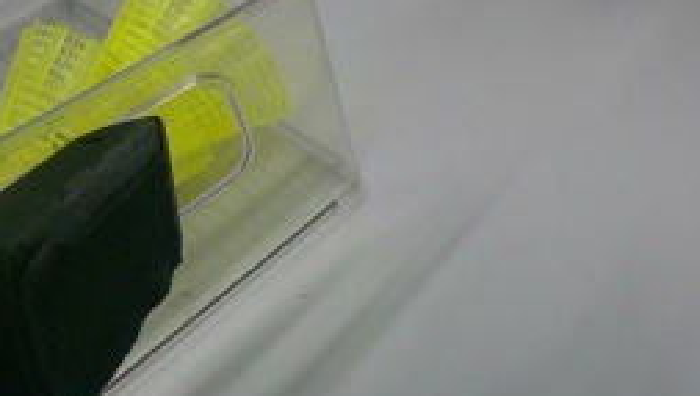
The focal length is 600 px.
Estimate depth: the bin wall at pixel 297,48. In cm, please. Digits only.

15.4

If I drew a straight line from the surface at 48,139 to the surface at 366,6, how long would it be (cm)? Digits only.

20.3

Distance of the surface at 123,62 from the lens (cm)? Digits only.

17.6

